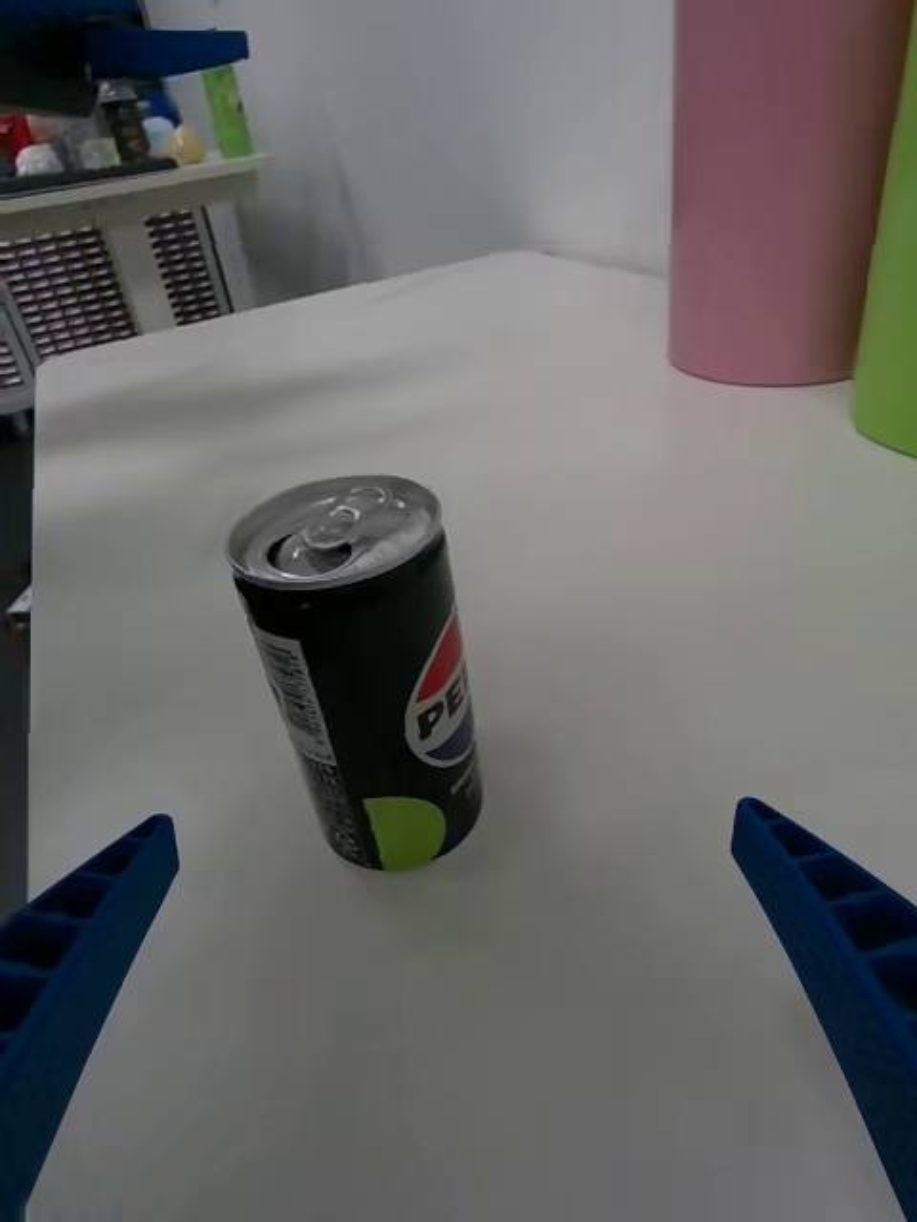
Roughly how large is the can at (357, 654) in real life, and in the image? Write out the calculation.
Actual span ~ 11.2 cm
Edges: (323, 479), (401, 871)
Span in pixels = sqrt((401 - 323)**2 + (871 - 479)**2) = 400 px
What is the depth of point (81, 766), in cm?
27.1
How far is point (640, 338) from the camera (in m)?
0.603
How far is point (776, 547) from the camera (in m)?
0.333
